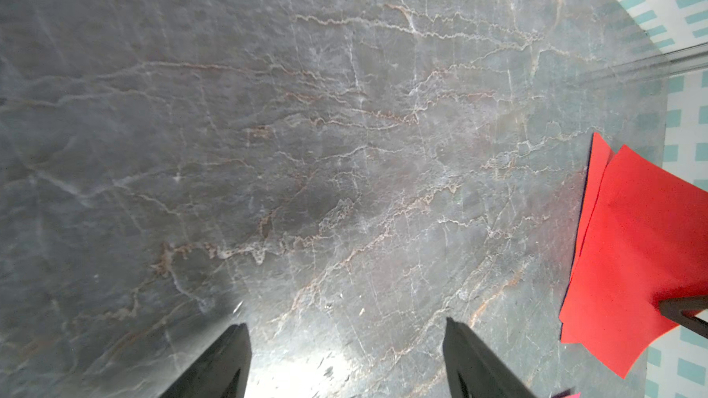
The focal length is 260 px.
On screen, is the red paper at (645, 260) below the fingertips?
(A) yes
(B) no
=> B
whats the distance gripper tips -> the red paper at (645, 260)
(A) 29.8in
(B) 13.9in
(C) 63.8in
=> B
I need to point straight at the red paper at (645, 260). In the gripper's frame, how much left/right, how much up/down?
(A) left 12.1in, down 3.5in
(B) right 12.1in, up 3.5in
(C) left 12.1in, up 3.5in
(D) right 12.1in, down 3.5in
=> D
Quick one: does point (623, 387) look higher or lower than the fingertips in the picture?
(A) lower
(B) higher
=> A
